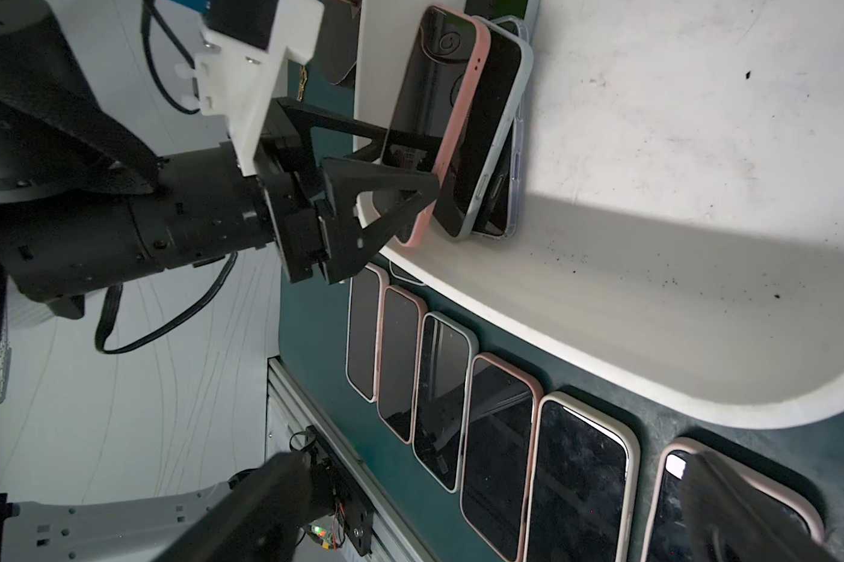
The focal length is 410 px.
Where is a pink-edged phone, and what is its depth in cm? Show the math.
Location: (402, 325)
Edge pixels: (391, 429), (406, 291)
Span in the image = √((406 − 391)² + (429 − 291)²) = 139 px
Actual span ≈ 14.9 cm
Depth = focal length × actual span ÷ span in the image = 410 × 14.9 ÷ 139 = 43.9 cm
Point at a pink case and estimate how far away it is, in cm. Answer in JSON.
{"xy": [458, 119], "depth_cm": 27.5}
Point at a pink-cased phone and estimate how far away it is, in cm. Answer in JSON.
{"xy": [494, 360], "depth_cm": 33.5}
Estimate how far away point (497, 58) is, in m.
0.276
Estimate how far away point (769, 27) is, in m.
0.204
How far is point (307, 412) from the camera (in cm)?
62.7
